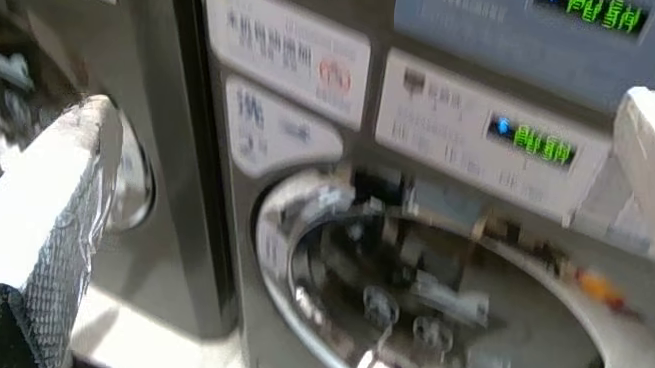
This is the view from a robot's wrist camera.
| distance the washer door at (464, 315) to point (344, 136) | 0.287 m. |
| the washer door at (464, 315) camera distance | 0.786 m. |
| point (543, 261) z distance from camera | 0.635 m. |
